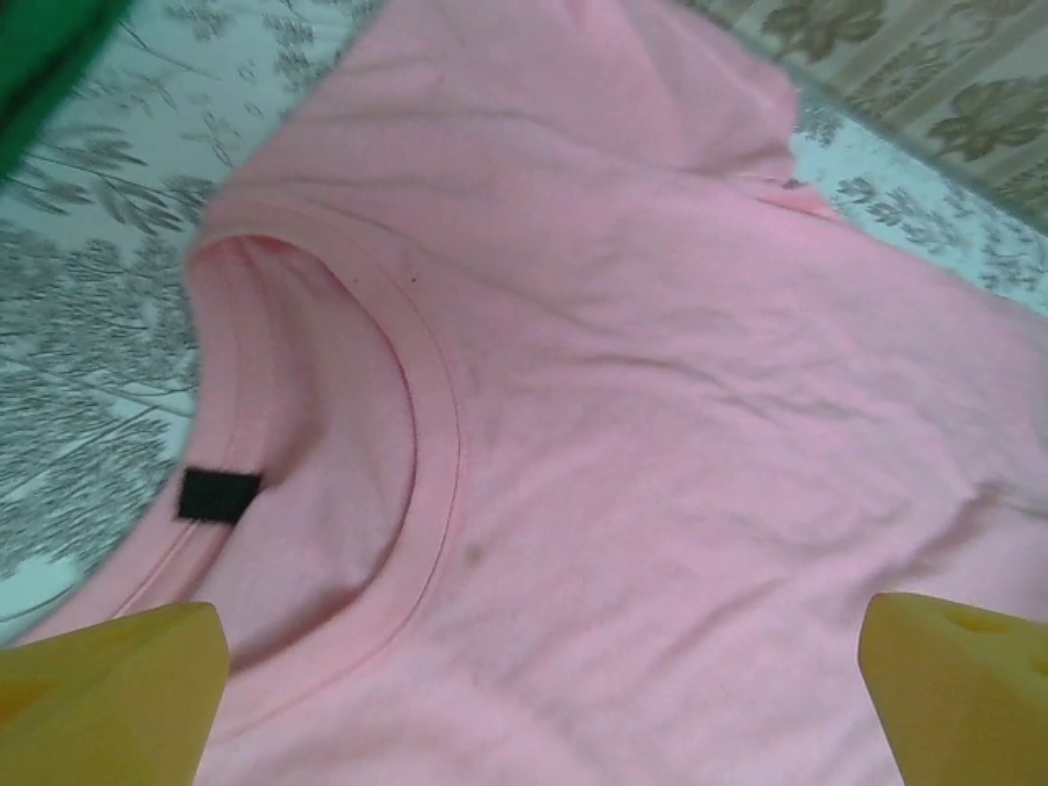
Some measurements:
* **distance between the small black label at (218, 493) and the round collar at (434, 493) (cm):** 6.8
* **the small black label measured width (cm):** 2.1
